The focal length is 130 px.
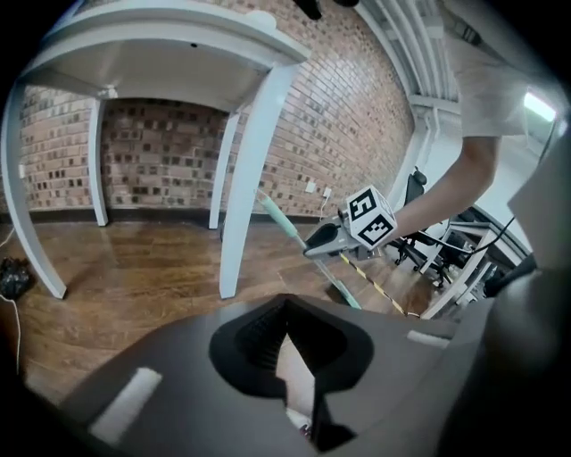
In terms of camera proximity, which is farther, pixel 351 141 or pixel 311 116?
pixel 351 141

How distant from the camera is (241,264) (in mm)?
644

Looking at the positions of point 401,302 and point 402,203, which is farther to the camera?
point 402,203

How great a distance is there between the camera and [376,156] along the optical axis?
1.475 m

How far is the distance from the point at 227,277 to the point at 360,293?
755mm

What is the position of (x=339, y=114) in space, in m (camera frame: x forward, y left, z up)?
(0.906, -0.465, 0.966)

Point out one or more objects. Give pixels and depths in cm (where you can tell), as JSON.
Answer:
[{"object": "brick wall", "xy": [160, 151]}, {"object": "broom", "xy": [274, 213], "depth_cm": 23.3}]

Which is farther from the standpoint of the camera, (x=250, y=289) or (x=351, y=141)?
(x=351, y=141)

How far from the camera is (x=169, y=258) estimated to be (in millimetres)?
504

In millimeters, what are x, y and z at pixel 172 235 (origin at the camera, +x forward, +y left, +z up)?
(629, 635, -45)

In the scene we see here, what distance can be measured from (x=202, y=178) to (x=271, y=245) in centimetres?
59.9

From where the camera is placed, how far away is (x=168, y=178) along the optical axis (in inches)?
23.41

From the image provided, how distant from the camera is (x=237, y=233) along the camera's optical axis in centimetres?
35.0

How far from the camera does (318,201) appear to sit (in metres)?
1.339

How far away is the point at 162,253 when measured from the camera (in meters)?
0.507

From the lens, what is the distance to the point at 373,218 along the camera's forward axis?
0.596 ft

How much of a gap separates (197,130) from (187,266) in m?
0.697

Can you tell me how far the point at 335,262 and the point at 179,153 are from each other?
47.56 inches
